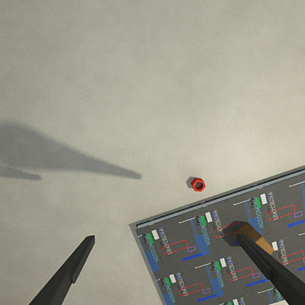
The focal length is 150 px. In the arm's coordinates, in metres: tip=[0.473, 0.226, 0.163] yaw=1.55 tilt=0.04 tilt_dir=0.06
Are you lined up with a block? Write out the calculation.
Block: pixel (255, 237)
Where the gripper would land: (158, 188)
Error right in the image ≈ 0.095 m
Error up in the image ≈ -0.039 m
Image right, in the arm's axes = (cos(yaw), sin(yaw)) = (cos(1.55), sin(1.55)) = (0.021, 1.000)
Image up, in the arm's axes = (-sin(yaw), cos(yaw)) = (-1.000, 0.021)
Move = error right · image right + error up · image up = 0.095 · (0.021, 1.000) + (-0.039) · (-1.000, 0.021) = (0.041, 0.094) m
New position = tip + move = (0.473, 0.226) + (0.041, 0.094) = (0.514, 0.320) m
Distance to move = √(0.041² + 0.094²) = 0.103 m
Lined up (within 0.02 m)? 0.103 ≥ 0.02, so no
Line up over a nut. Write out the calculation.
Nut: pixel (200, 187)
Where the gripper would land: (158, 188)
Error right in the image ≈ 0.047 m
Error up in the image ≈ 0.003 m
Image right, in the arm's axes = (cos(yaw), sin(yaw)) = (cos(1.55), sin(1.55)) = (0.021, 1.000)
Image up, in the arm's axes = (-sin(yaw), cos(yaw)) = (-1.000, 0.021)
Move = error right · image right + error up · image up = 0.047 · (0.021, 1.000) + 0.003 · (-1.000, 0.021) = (-0.002, 0.047) m
New position = tip + move = (0.473, 0.226) + (-0.002, 0.047) = (0.471, 0.273) m
Distance to move = √((-0.002)² + 0.047²) = 0.047 m
Lined up to begin with (within 0.02 m)? 0.047 ≥ 0.02, so no
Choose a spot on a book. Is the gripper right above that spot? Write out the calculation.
Book: pixel (211, 251)
Where the gripper would land: (158, 188)
Error right in the image ≈ 0.062 m
Error up in the image ≈ -0.073 m
Image right, in the arm's axes = (cos(yaw), sin(yaw)) = (cos(1.55), sin(1.55)) = (0.021, 1.000)
Image up, in the arm's axes = (-sin(yaw), cos(yaw)) = (-1.000, 0.021)
Move = error right · image right + error up · image up = 0.062 · (0.021, 1.000) + (-0.073) · (-1.000, 0.021) = (0.074, 0.060) m
New position = tip + move = (0.473, 0.226) + (0.074, 0.060) = (0.547, 0.286) m
Distance to move = √(0.074² + 0.060²) = 0.095 m
Lined up (within 0.02 m)? 0.095 ≥ 0.02, so no
